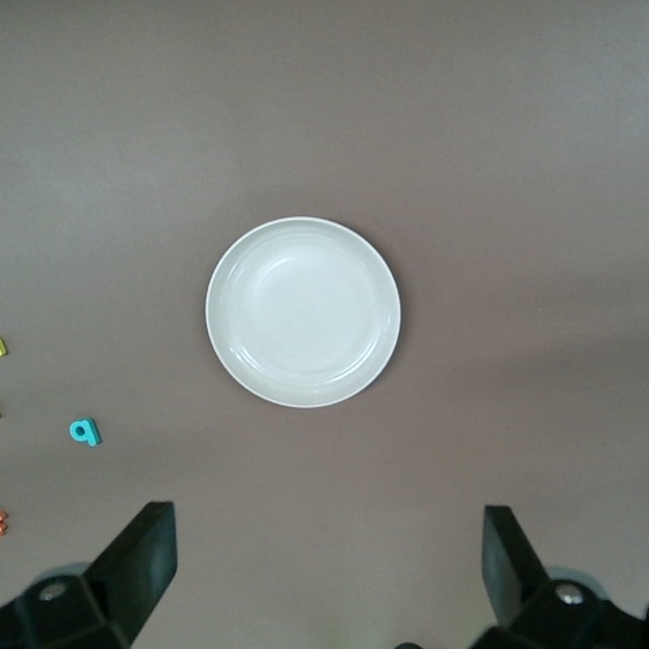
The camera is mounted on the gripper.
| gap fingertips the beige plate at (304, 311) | 15.8in |
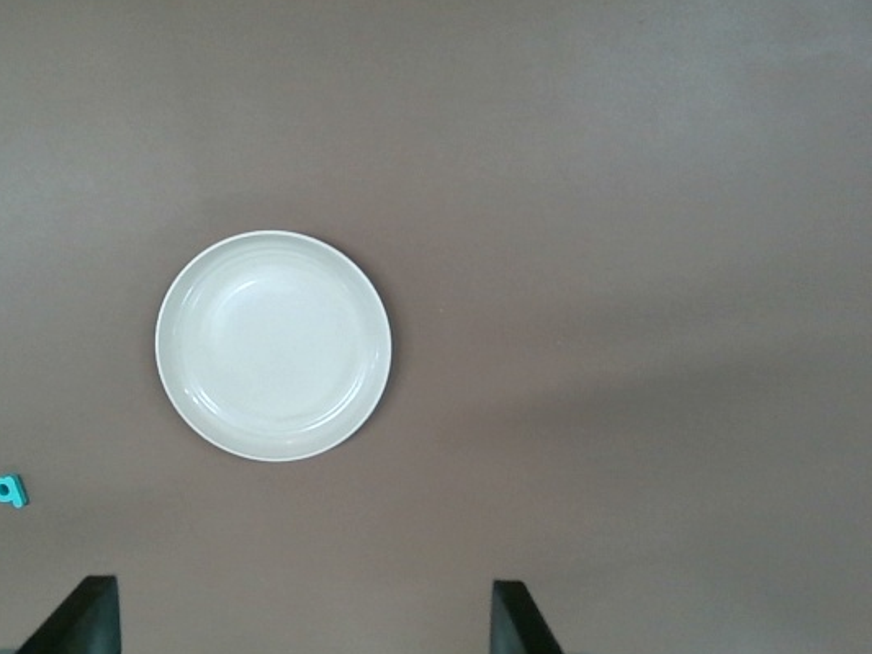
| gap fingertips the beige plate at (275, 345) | 15.8in |
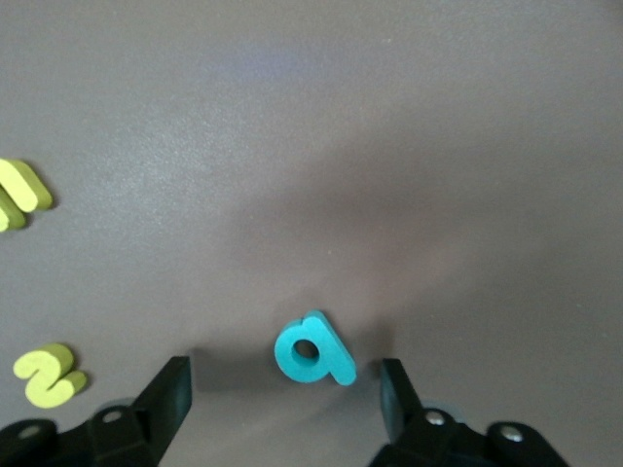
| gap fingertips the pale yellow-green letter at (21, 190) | 5.0in |
